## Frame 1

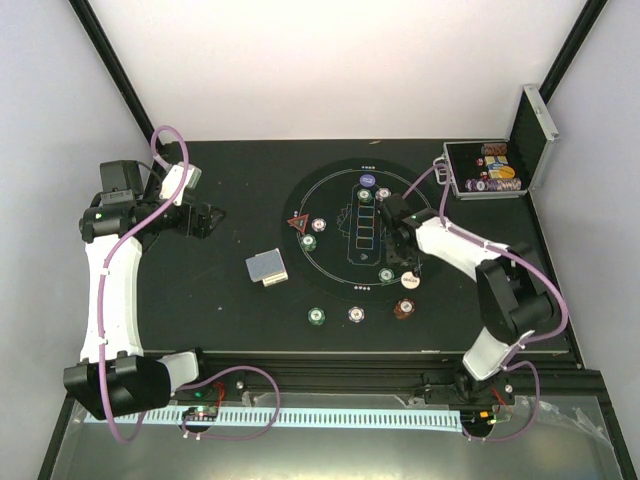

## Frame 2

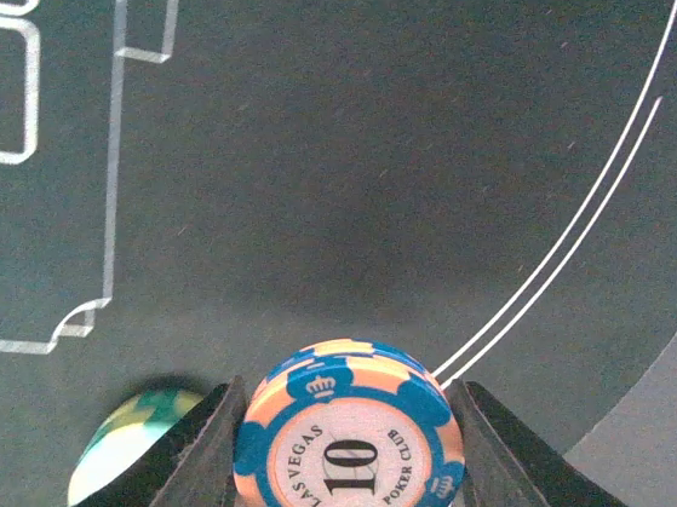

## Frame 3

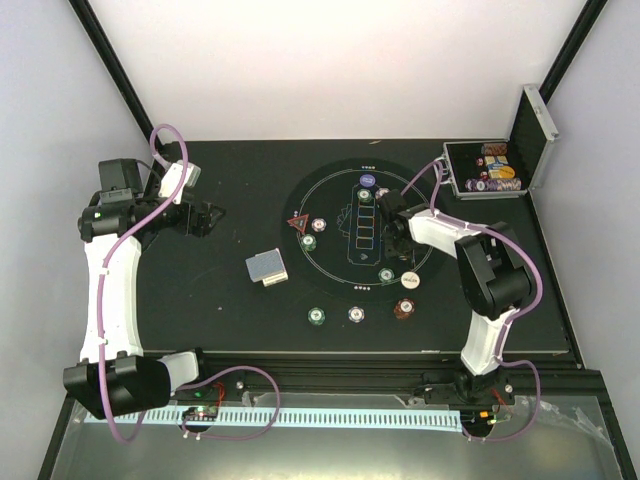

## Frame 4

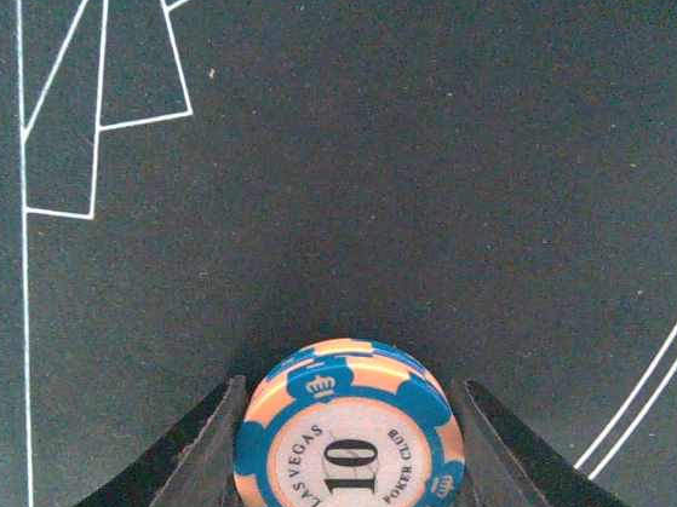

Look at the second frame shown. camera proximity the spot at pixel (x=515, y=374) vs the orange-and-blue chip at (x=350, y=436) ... the orange-and-blue chip at (x=350, y=436)
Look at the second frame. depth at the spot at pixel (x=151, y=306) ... 12.8 cm
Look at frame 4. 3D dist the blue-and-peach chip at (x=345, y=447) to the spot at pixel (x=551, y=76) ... 7.9 cm
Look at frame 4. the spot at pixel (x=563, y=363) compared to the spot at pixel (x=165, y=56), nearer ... the spot at pixel (x=165, y=56)
